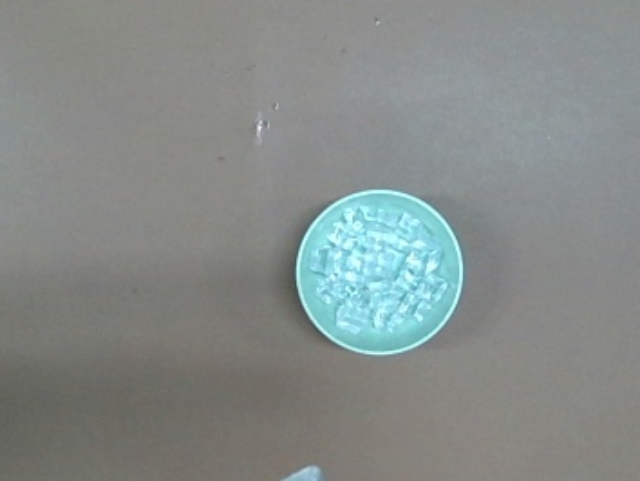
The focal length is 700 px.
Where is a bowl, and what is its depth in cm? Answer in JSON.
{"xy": [380, 273], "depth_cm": 59.5}
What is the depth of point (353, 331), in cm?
59.6
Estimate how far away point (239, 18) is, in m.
0.595
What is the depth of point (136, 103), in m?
0.607
